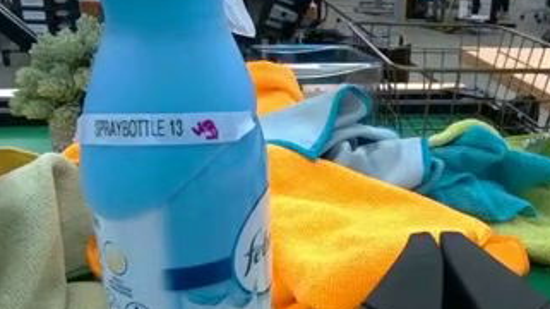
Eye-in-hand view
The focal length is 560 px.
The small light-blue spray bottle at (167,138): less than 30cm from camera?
Yes.

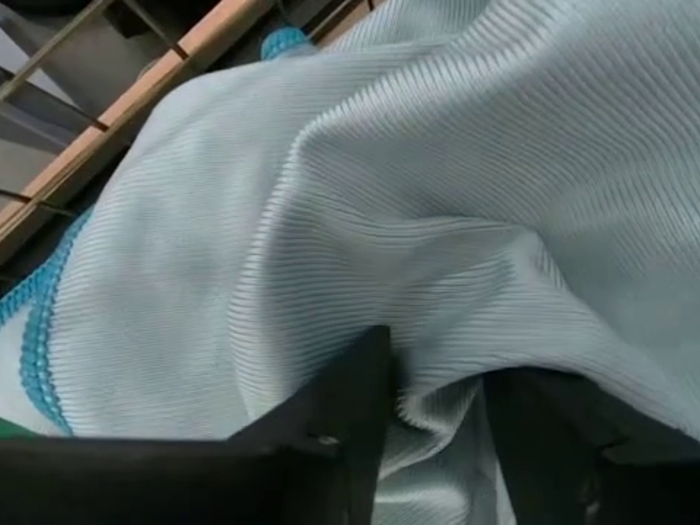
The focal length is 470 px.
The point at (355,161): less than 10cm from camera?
Yes.

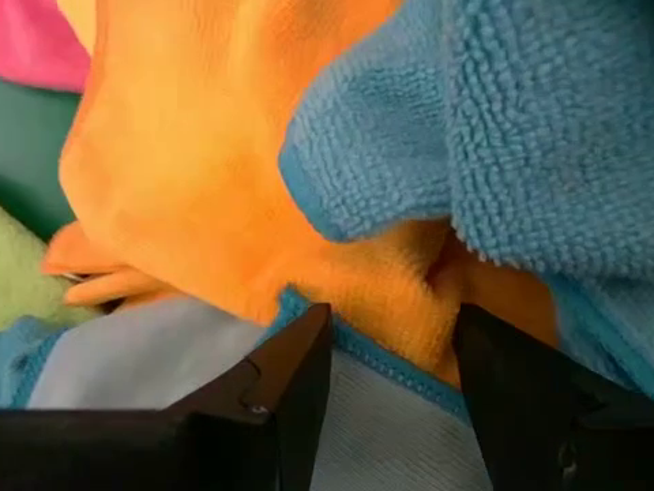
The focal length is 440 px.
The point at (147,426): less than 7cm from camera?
Yes.

